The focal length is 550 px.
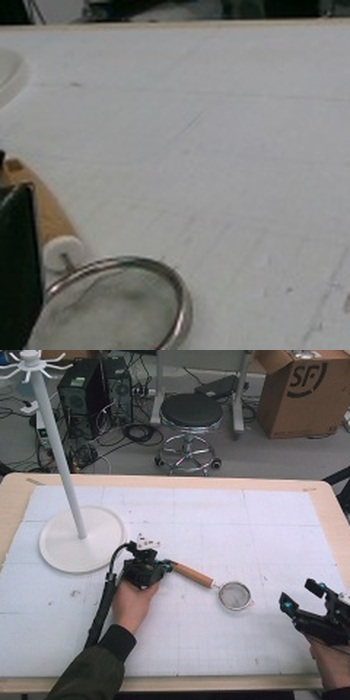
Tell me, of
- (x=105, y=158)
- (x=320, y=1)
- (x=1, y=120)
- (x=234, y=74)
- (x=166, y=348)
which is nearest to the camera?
(x=166, y=348)

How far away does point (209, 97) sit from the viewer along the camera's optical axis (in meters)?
0.39

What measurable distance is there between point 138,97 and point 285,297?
0.24 metres

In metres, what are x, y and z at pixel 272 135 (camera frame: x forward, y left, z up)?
(0.328, -0.058, 0.023)

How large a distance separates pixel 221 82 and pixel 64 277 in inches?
8.38

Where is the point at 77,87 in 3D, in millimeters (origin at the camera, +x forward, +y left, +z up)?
(469, 82, 73)

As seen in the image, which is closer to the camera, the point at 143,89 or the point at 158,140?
the point at 158,140

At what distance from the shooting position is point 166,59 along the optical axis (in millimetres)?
476

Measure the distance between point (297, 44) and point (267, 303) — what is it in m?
0.28

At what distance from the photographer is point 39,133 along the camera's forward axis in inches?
15.99

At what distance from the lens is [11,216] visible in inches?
3.48

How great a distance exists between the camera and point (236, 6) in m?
1.80

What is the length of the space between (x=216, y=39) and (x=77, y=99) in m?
0.14

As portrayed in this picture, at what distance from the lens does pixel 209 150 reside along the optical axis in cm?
32.9

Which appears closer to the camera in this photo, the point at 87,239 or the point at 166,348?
the point at 166,348

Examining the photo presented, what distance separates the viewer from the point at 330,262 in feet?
0.75

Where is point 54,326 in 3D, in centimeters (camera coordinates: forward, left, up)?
(23.4, 5.1, -6.4)

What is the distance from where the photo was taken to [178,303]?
21.9cm

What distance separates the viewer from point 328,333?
0.20 metres

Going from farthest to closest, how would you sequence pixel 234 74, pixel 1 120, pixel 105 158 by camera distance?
pixel 1 120
pixel 234 74
pixel 105 158

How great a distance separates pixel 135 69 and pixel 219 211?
23.2cm

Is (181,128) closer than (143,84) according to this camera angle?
Yes

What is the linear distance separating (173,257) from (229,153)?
0.09 metres
